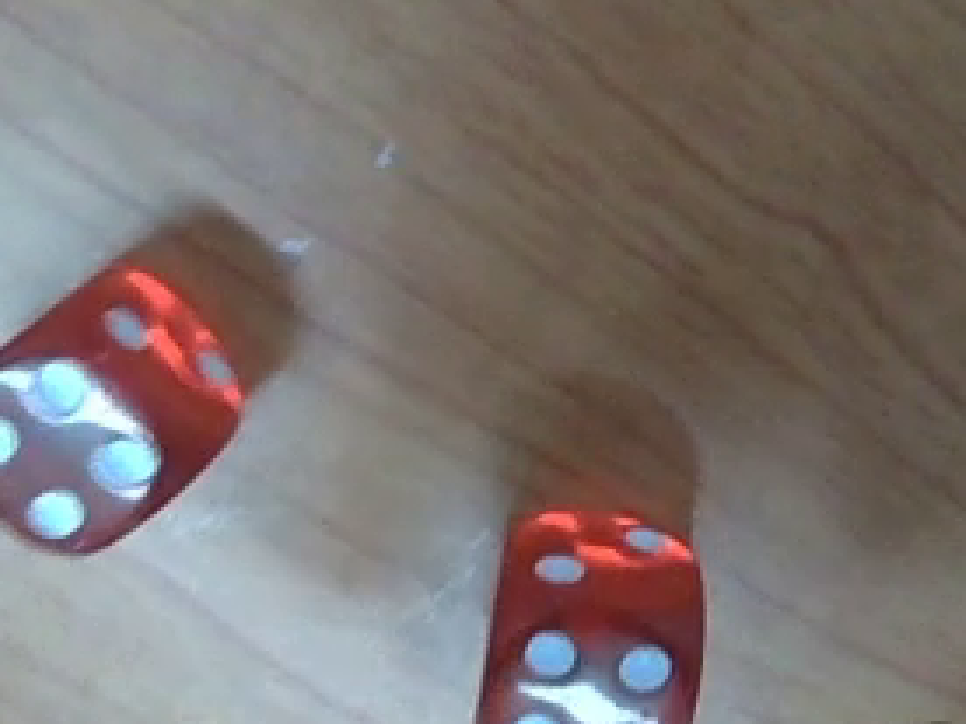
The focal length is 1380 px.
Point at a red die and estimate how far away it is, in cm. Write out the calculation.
Pixel: (596, 620)
Endpoints: (490, 631), (701, 663)
Span in pixels = sqrt((701 - 490)**2 + (663 - 631)**2) = 213 px
Real span ~ 1.6 cm
Depth = focal length * real span / span in pixels = 1380 * 1.6 / 213 = 10.4 cm
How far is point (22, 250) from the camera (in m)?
0.108
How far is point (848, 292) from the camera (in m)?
0.107
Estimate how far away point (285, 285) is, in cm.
10.8
